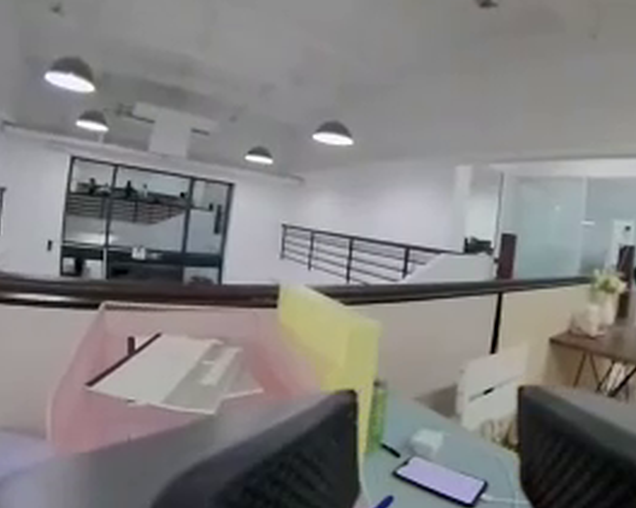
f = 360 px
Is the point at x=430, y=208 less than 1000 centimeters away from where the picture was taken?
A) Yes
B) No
A
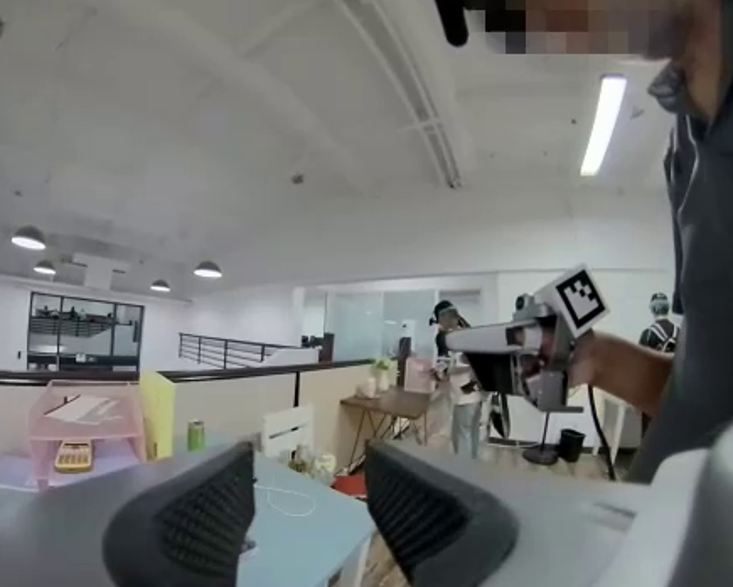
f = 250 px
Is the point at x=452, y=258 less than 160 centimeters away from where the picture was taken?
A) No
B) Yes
A
